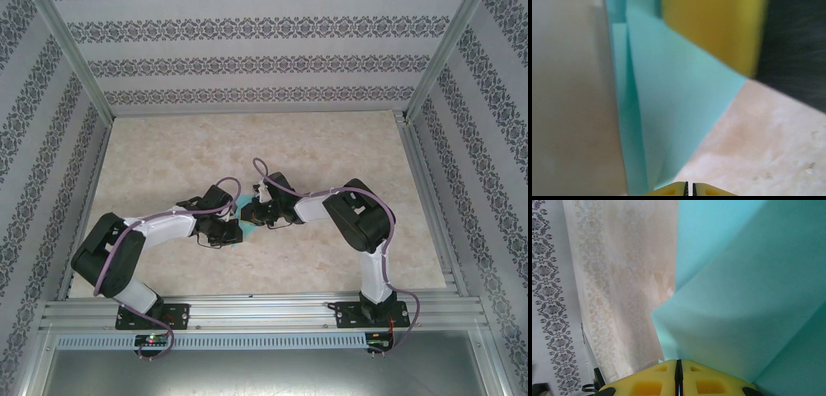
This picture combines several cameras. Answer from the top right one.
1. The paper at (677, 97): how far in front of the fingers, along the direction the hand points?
1.8 cm
